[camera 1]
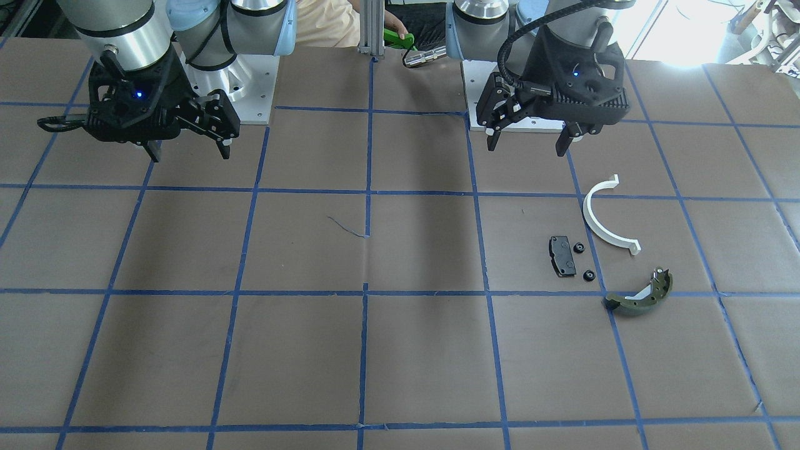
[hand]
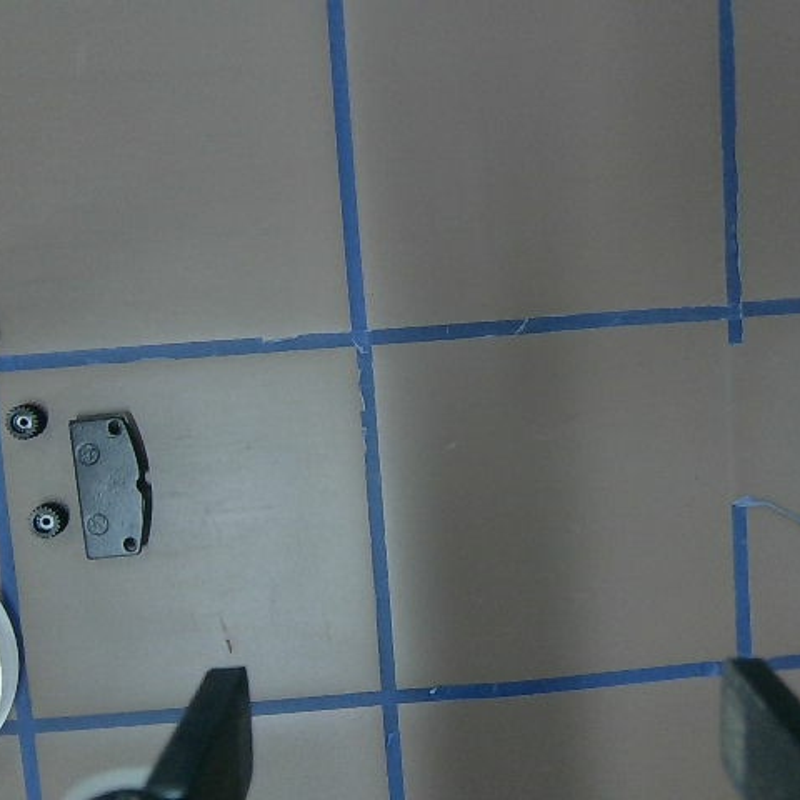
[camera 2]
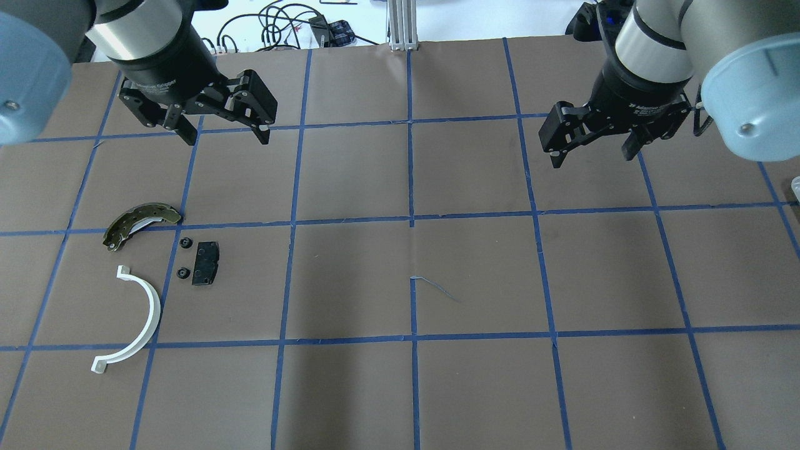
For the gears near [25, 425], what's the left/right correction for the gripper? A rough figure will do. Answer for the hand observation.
0.26 m to the left
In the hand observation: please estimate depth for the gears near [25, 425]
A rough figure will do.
about 0.49 m
